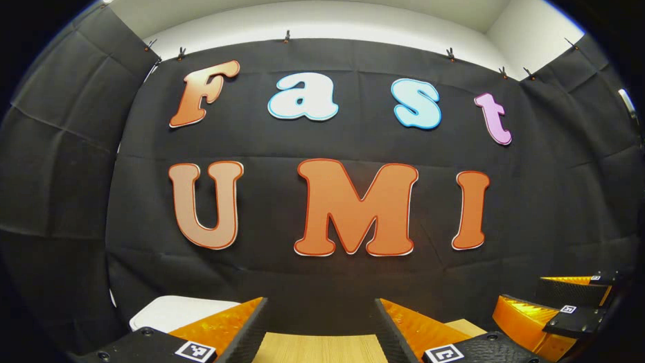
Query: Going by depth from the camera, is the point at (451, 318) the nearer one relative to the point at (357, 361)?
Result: no
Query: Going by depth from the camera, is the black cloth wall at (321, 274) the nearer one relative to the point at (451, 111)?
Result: yes
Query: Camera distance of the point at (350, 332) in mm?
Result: ~652 millimeters
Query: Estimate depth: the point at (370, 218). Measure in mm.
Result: ~671 millimeters
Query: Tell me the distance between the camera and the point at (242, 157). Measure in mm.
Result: ~717 millimeters
